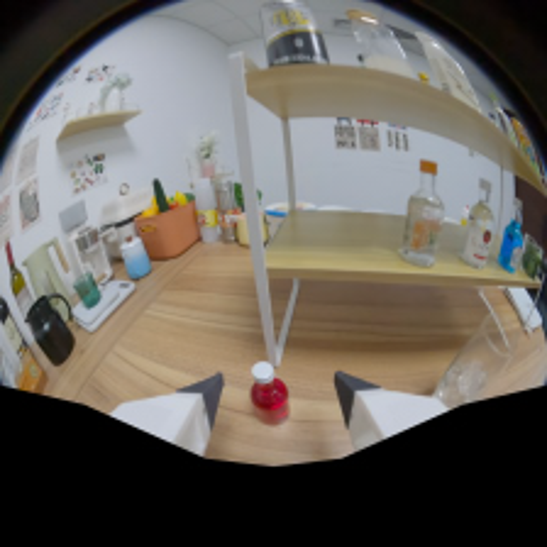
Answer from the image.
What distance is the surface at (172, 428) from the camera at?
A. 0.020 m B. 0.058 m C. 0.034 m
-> B
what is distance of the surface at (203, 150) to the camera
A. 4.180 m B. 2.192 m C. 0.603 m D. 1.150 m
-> D
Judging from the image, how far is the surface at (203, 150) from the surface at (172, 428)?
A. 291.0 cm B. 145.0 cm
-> B
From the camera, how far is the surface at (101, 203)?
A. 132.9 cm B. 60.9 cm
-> B
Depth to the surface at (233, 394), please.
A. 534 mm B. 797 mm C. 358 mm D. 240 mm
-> D
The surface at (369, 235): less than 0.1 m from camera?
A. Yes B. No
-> B
